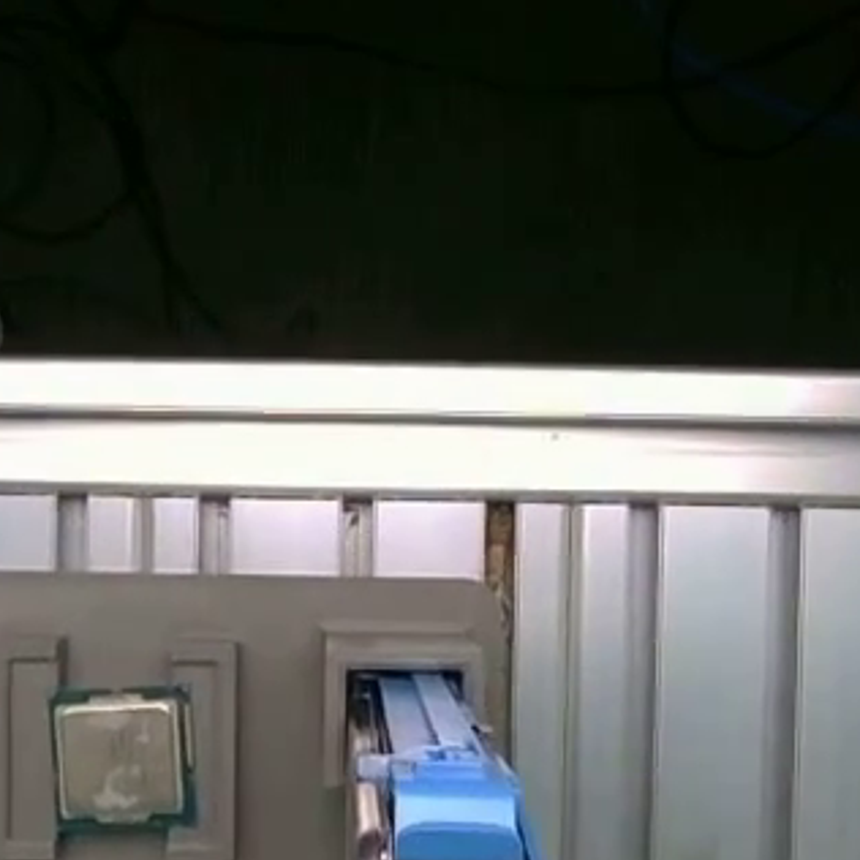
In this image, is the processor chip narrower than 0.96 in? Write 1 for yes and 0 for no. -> 0
